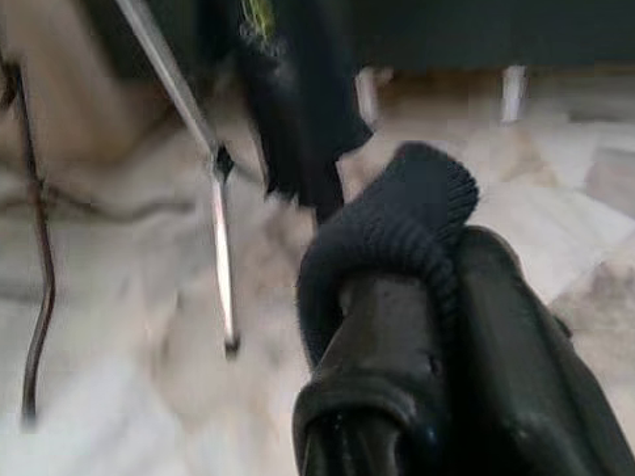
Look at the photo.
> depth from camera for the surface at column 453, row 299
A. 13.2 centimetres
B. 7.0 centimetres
B
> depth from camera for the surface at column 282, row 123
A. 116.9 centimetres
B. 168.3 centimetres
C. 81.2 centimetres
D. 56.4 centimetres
C
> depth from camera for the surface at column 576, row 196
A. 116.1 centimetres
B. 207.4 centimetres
A
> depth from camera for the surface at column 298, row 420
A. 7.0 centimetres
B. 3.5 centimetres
A
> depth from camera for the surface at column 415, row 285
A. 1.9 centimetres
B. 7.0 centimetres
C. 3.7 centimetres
B
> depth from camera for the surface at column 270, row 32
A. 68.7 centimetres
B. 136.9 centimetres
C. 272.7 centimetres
A
